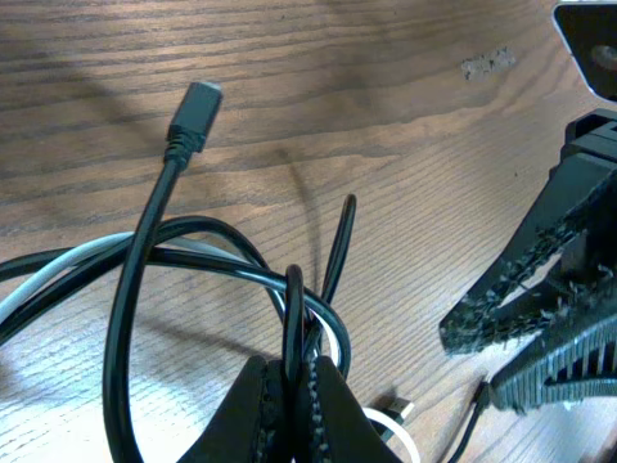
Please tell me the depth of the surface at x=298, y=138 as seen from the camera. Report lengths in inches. Estimated at 9.5 inches.
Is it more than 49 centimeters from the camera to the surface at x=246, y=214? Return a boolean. false
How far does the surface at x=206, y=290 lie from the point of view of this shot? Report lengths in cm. The depth is 20.5 centimeters.
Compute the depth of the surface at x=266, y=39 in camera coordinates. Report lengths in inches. 9.1 inches, roughly.
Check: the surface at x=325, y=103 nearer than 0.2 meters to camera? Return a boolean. false
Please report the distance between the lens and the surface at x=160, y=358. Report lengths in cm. Approximately 19.1 centimeters.
